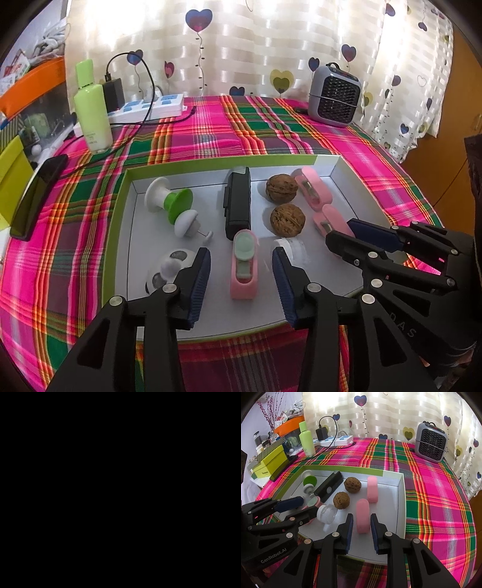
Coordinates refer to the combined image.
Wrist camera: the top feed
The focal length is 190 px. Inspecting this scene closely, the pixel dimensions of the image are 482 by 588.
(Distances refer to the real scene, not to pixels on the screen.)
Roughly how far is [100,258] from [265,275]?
0.476 ft

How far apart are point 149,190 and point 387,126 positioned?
3.130 ft

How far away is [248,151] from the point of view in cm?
24.1

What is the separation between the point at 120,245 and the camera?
4.75 inches

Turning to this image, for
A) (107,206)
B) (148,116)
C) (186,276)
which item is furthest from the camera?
(148,116)

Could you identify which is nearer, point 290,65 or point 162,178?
point 162,178

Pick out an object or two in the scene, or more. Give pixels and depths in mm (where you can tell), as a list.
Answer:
- charger (114,95): 252 mm
- phone (35,199)
- green-and-white spool (173,201): 136 mm
- round white gadget (169,268): 111 mm
- grey heater (334,96): 298 mm
- green bottle (91,110)

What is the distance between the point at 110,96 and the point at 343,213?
437mm

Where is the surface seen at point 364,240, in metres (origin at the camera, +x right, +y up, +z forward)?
(0.108, -0.031, 0.134)

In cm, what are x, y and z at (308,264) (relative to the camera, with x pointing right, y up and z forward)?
(5.7, -5.0, 14.6)

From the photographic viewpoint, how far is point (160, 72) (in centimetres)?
34.9

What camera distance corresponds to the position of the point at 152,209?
0.486 ft

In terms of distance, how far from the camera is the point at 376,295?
0.068m

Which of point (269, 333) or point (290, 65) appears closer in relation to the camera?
point (269, 333)

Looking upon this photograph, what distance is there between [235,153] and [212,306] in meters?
0.183

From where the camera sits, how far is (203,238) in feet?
0.499

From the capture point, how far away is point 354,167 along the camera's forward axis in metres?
0.253

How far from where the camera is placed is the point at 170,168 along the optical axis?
16.3cm
